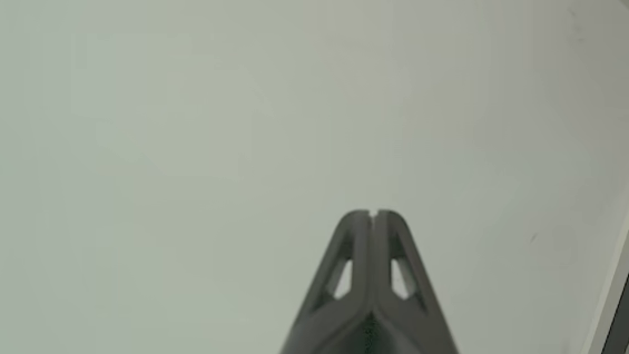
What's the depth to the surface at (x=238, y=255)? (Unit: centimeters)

Approx. 73.9 centimeters

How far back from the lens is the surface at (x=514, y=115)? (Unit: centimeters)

Approx. 64.8 centimeters

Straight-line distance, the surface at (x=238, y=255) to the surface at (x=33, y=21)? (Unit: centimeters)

Approx. 36.0 centimeters

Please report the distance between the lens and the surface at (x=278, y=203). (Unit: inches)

Approx. 27.8 inches

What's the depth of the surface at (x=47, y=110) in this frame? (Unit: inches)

Approx. 26.5 inches

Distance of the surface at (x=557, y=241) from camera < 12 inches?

Nope

